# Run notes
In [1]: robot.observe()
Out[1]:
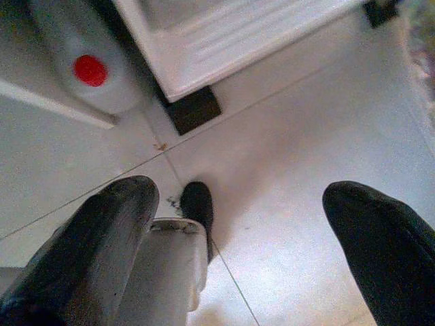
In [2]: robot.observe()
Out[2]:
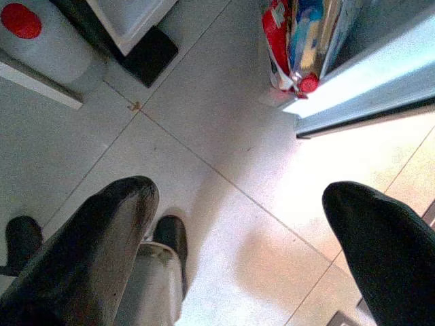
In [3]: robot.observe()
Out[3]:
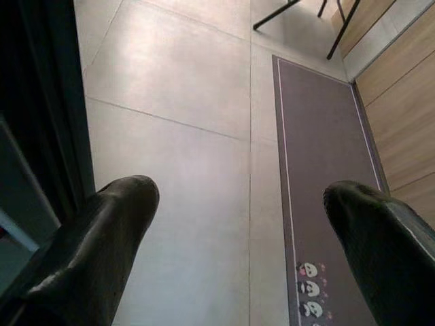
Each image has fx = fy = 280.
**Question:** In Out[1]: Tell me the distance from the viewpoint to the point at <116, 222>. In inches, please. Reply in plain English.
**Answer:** The camera is 2.7 inches from the point at <116, 222>.

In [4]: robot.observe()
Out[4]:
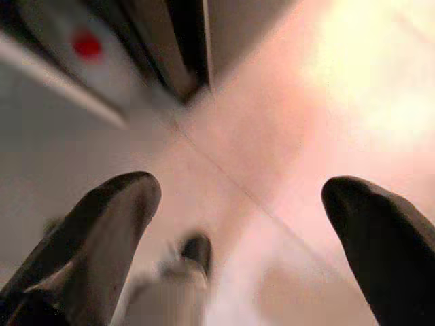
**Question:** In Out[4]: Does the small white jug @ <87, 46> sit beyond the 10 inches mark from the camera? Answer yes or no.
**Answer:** Yes

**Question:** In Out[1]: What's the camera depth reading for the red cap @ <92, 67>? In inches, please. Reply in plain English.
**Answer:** Around 14.9 inches.

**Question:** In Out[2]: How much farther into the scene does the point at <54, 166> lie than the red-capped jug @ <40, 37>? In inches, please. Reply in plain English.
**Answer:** The point at <54, 166> sits 8.5 inches further back.

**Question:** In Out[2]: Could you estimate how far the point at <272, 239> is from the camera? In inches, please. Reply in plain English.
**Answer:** I'd say 24.9 inches.

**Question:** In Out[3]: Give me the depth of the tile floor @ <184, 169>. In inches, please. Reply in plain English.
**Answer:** Roughly 33.8 inches from the viewpoint.

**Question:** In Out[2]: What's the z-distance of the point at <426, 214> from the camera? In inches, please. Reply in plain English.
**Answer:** Estimated at 26.0 inches.

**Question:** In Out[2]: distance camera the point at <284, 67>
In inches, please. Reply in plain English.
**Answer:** I'd say 12.9 inches.

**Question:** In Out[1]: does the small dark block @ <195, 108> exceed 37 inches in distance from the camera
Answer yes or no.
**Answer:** No

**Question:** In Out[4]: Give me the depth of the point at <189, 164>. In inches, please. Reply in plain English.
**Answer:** 24.6 inches from the camera.

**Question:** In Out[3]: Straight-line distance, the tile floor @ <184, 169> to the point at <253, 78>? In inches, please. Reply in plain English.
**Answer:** 22.3 inches or so.

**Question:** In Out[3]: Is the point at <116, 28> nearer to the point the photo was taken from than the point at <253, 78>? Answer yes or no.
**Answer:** Yes

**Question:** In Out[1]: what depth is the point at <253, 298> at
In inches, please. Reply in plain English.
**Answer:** About 25.7 inches from the camera.

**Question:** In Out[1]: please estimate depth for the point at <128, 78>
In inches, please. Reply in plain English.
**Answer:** 17.0 inches, roughly.

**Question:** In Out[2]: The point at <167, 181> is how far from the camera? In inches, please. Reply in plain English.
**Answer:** That's 24.3 inches.

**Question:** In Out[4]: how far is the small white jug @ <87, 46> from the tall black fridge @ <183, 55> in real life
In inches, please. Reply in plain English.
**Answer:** I get 5.4 inches.

